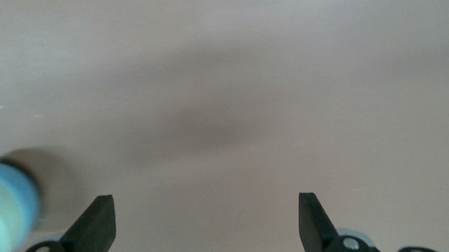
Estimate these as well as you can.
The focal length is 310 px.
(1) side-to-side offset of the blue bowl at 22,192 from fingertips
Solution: left 263 millimeters
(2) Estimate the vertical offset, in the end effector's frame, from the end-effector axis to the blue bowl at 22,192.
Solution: down 111 millimeters
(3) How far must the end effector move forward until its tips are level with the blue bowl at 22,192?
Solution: about 242 millimeters
